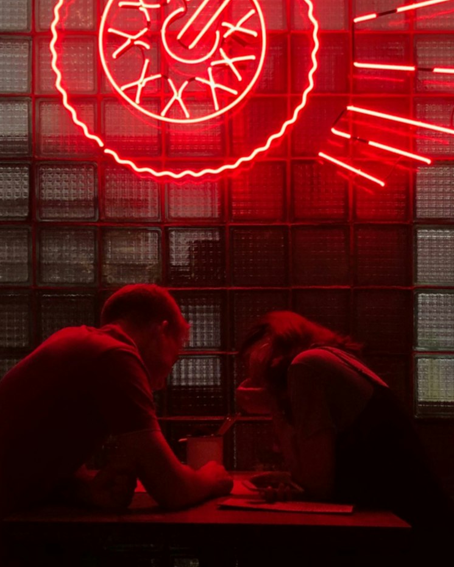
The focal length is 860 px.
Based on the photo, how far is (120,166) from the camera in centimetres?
376

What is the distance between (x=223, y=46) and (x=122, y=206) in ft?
2.68

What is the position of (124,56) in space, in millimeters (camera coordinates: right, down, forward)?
(-448, -992, 3714)

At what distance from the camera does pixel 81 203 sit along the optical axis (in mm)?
3758

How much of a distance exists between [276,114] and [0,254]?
4.48 feet

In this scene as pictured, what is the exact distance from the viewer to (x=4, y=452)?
237cm

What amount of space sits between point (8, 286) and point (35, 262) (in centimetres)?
16

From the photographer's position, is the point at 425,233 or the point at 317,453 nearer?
the point at 317,453

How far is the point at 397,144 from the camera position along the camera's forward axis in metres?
3.74

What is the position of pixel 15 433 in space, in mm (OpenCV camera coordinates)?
(-585, 413, 2380)

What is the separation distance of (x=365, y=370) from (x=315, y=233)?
115cm

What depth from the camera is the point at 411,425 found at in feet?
8.82

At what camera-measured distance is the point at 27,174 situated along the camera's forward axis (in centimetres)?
376

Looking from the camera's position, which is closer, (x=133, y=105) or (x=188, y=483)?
(x=188, y=483)

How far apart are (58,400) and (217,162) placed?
5.39 feet

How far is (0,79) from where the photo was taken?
376cm

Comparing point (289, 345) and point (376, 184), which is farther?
point (376, 184)

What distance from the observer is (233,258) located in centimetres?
378

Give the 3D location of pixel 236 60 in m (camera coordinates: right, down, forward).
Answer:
(0.04, -0.95, 3.62)

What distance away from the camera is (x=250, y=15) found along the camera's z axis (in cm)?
367

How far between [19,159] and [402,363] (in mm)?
1901
